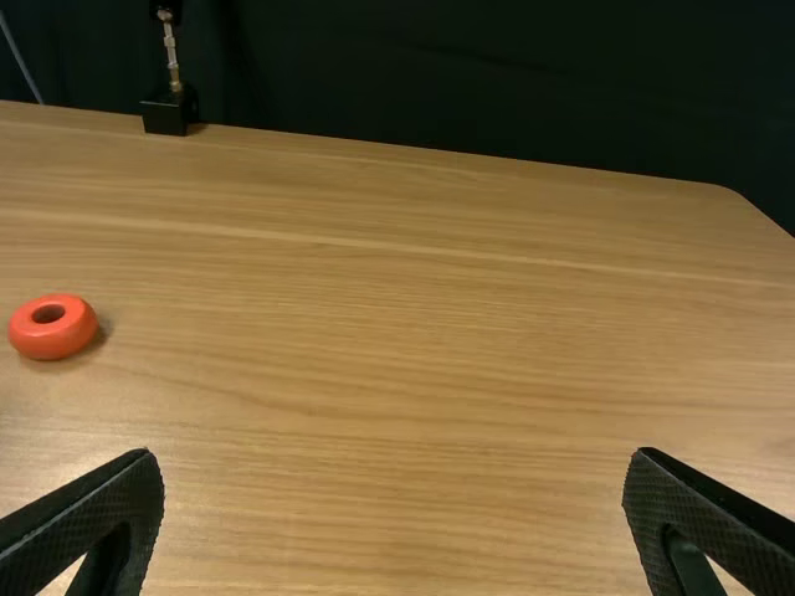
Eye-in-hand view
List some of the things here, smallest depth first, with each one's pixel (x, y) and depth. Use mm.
- red toy donut: [50, 327], 270 mm
- black metal clamp mount: [170, 111], 527 mm

